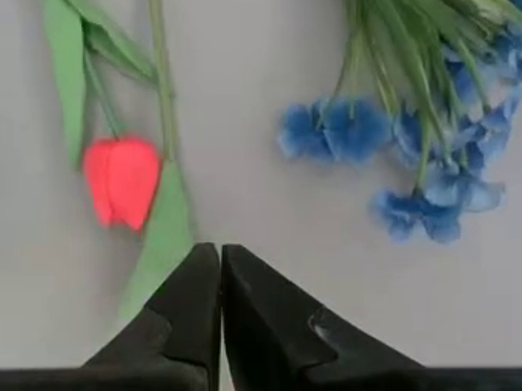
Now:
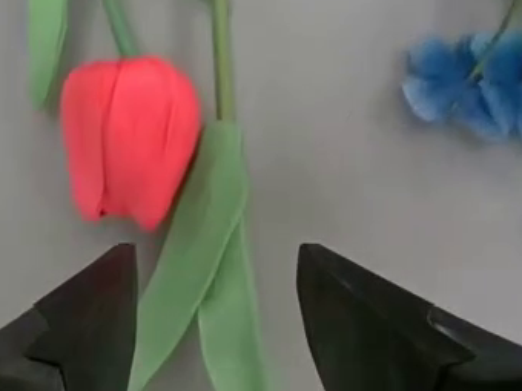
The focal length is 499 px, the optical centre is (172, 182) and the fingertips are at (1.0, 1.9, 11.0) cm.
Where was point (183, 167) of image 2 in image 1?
[151, 195]
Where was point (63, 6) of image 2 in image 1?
[81, 112]
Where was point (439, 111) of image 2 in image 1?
[299, 150]
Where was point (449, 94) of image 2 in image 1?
[304, 139]
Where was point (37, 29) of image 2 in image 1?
[69, 126]
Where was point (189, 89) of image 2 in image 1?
[151, 152]
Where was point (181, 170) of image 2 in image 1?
[150, 197]
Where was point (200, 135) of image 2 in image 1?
[159, 174]
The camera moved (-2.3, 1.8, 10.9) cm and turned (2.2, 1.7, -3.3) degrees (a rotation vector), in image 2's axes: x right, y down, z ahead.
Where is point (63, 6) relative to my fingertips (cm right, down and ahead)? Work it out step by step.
In image 1: (81, 112)
Lens distortion: small
Corrected for the turn = (81, 112) rotated by (-2.2, -1.7, 3.3) degrees = (70, 126)
Shift in y = 126 − 6 = 120 px
Pixels from centre = 126 − 182 = -56 px
Depth = (focal length × move down − pixels from centre × move ahead) ÷ shift = (499 × 1.8 − (-56) × 10.9) ÷ 120 = (898.2 − (-610.4)) ÷ 120 = 1508.6 ÷ 120 = 12.6 cm
Right of the camera = (x − centre x) × depth ÷ focal length = (63 − 172) × 12.6 ÷ 499 = -2.8 cm
Down from the camera = (y − centre y) × depth ÷ focal length = (6 − 182) × 12.6 ÷ 499 = -4.4 cm
From the fingertips = (right, down, depth) − fingertips = (-2.8, -4.4, 12.6) − (1.0, 1.9, 11.0) = (-3.8, -6.3, 1.6) cm
If I closed now, would that point be between the fingertips? no
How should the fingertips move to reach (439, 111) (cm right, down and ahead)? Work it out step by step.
In image 1: (299, 150)
Lens distortion: small
Corrected for the turn = (299, 150) rotated by (-2.2, -1.7, 3.3) degrees = (284, 176)
Shift in x = 284 − 439 = -155 px
Pixels from centre = 284 − 172 = 112 px
Depth = (focal length × move right − pixels from centre × move ahead) ÷ shift = (499 × (-2.3) − 112 × 10.9) ÷ (-155) = (-1147.7 − 1220.8) ÷ (-155) = -2368.5 ÷ (-155) = 15.3 cm
Right of the camera = (x − centre x) × depth ÷ focal length = (439 − 172) × 15.3 ÷ 499 = 8.2 cm
Down from the camera = (y − centre y) × depth ÷ focal length = (111 − 182) × 15.3 ÷ 499 = -2.2 cm
From the fingertips = (right, down, depth) − fingertips = (8.2, -2.2, 15.3) − (1.0, 1.9, 11.0) = (7.2, -4.1, 4.3) cm
If I closed now, would that point be between the fingertips? no
